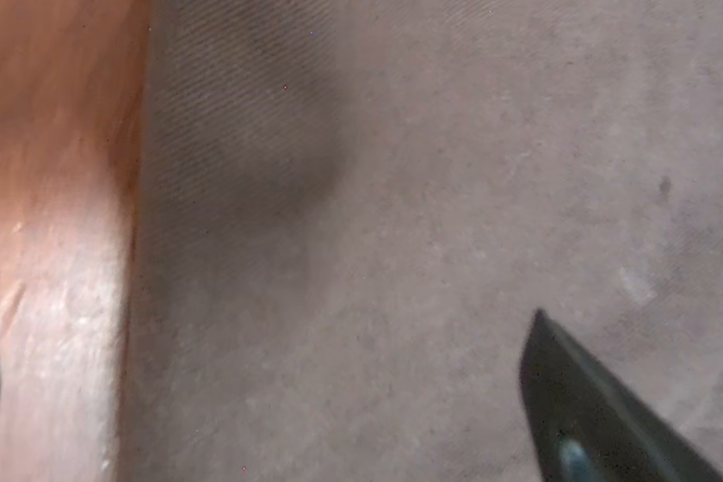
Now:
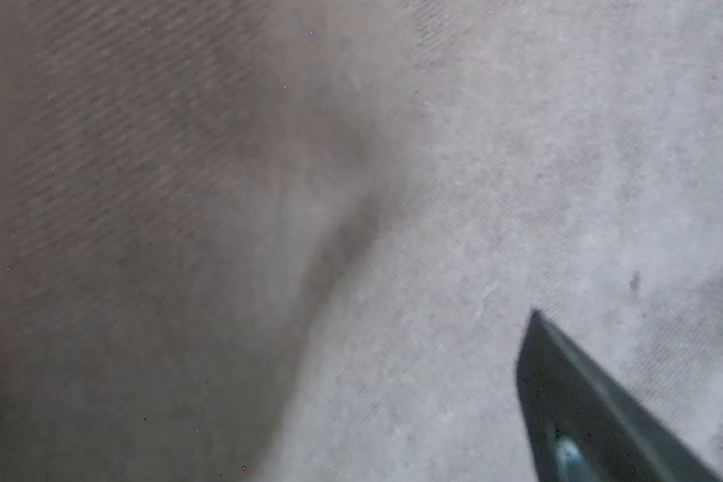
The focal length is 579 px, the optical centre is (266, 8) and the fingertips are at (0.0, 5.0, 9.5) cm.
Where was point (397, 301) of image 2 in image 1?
[436, 144]
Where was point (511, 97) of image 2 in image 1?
out of view
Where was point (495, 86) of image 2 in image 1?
out of view
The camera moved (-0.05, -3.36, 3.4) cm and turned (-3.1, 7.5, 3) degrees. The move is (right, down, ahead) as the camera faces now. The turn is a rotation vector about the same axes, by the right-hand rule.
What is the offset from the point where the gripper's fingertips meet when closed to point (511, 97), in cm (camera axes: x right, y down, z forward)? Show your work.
Match in image 1: out of view, so can't triangulate
Depth ≈ 12.8 cm
Right of the camera ≈ 5.4 cm
Down from the camera ≈ 1.8 cm
Offset = (right, down, depth) - fingertips = (5.4, 1.8, 12.8) - (0.0, 5.0, 9.5) = (5.4, -3.2, 3.3) cm
Is that point where the fingertips would close? no
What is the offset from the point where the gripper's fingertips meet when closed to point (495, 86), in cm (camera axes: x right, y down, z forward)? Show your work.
Match in image 1: out of view, so can't triangulate
Depth ≈ 12.6 cm
Right of the camera = (x - centre x) · depth / focal length = (495 - 266) · 12.6 / 579 = 5.0 cm
Down from the camera = (y - centre y) · depth / focal length = (86 - 8) · 12.6 / 579 = 1.7 cm
Offset = (right, down, depth) - fingertips = (5.0, 1.7, 12.6) - (0.0, 5.0, 9.5) = (5.0, -3.3, 3.1) cm
Is that point where the fingertips would close? no
